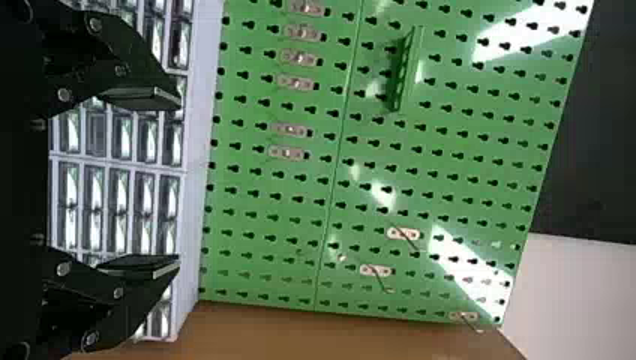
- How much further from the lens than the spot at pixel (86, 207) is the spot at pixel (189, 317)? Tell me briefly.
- by 18.3 cm
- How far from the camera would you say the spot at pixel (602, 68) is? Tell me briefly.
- 88.7 cm, roughly.
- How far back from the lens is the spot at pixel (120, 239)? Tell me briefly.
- Maybe 62.2 cm.
